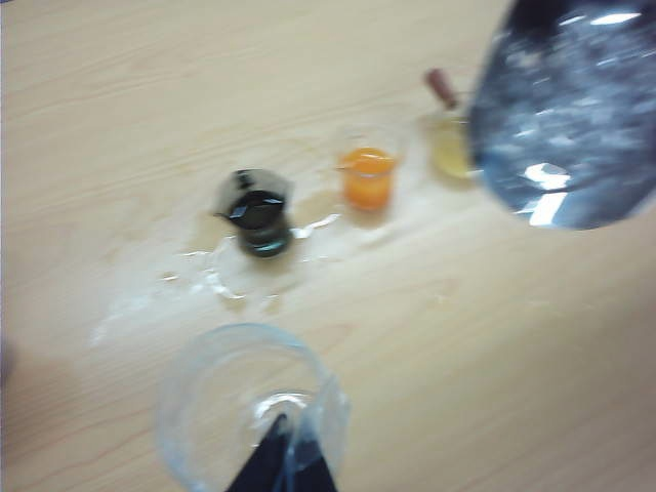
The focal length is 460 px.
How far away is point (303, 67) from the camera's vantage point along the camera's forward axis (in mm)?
538

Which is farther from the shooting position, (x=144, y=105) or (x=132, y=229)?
(x=144, y=105)

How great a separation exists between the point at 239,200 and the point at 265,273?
70 mm

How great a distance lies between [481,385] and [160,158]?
37.4 cm

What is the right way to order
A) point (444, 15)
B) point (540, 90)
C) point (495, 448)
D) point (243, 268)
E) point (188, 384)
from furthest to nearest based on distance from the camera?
point (444, 15) > point (243, 268) > point (188, 384) > point (495, 448) > point (540, 90)

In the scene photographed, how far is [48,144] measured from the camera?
49.0 centimetres

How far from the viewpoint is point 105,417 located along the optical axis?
14.22 inches

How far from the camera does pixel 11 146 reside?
49.0 cm

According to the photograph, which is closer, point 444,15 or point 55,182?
point 55,182

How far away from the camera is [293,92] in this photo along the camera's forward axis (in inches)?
20.44

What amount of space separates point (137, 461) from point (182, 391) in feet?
0.186

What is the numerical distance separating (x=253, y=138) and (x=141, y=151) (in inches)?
4.55

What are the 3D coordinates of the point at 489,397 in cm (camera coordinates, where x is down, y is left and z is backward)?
(11.7, -11.9, -36.3)

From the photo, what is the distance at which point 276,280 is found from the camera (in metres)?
0.413

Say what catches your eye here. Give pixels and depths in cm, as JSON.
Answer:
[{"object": "scoop", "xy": [574, 113], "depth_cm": 22.9}, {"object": "goblet", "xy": [205, 400], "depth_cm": 36.6}]

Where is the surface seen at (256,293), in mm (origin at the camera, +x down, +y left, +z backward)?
(41, 70, -408)

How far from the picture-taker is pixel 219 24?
0.575 m

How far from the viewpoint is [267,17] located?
578mm
